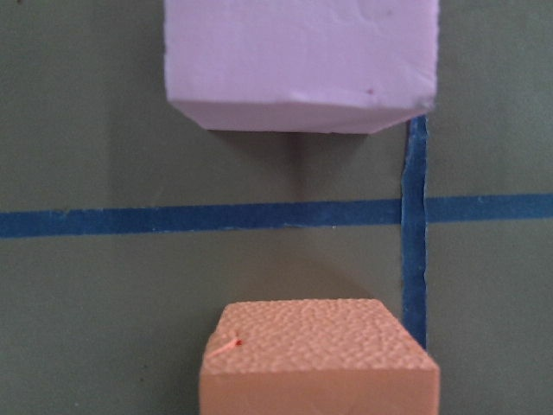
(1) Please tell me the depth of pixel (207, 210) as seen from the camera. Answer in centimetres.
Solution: It's about 15.6 cm away.
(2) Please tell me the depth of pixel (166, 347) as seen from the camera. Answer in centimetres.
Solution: It's about 16.0 cm away.
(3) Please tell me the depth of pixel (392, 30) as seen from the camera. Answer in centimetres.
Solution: It's about 9.4 cm away.
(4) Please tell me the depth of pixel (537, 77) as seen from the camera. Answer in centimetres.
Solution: It's about 15.6 cm away.
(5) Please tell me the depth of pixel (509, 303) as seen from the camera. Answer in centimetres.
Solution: It's about 16.3 cm away.
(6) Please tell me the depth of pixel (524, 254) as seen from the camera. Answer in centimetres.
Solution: It's about 16.2 cm away.
